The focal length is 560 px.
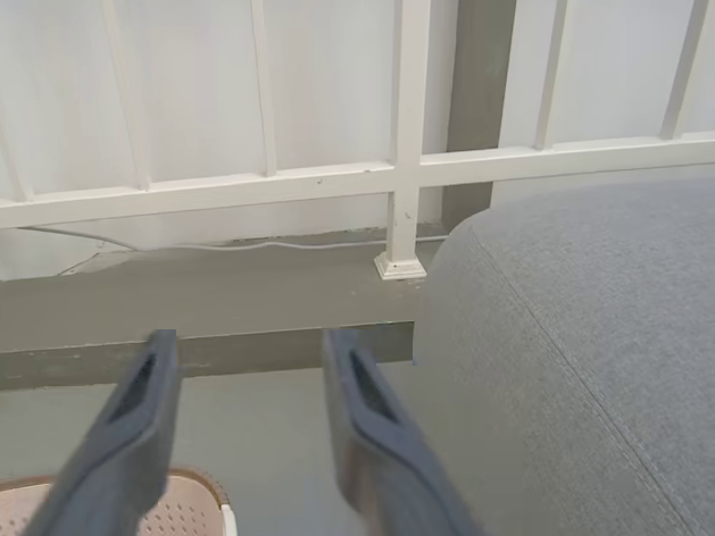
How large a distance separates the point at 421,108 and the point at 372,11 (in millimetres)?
270

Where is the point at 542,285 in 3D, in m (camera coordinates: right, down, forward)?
(0.130, 0.014, 0.442)

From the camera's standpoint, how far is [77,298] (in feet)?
2.971

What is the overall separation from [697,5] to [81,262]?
1093 mm

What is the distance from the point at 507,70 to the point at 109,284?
79.1 cm

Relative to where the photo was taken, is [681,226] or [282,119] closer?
[681,226]

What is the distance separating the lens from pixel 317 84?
1046 millimetres

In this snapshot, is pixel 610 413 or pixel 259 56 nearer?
pixel 610 413

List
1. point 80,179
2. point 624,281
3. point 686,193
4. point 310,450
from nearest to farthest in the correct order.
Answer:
point 624,281, point 686,193, point 310,450, point 80,179

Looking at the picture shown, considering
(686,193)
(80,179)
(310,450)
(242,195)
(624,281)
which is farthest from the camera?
(80,179)

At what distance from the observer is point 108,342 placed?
786 mm

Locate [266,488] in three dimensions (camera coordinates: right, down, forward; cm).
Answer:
(-10.5, 26.4, 64.8)

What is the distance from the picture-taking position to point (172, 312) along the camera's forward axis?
864mm

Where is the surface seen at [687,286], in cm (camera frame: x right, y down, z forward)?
(20.3, 1.3, 40.1)

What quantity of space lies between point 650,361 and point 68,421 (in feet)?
2.328

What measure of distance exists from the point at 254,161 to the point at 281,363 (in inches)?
17.08

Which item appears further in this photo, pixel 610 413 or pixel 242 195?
pixel 242 195

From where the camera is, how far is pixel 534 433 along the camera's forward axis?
371 mm

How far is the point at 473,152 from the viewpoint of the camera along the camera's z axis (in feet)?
3.024

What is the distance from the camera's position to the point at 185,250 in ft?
3.505

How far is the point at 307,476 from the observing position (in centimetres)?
66.8

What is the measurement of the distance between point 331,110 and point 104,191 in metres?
0.453

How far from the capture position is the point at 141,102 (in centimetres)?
99.0
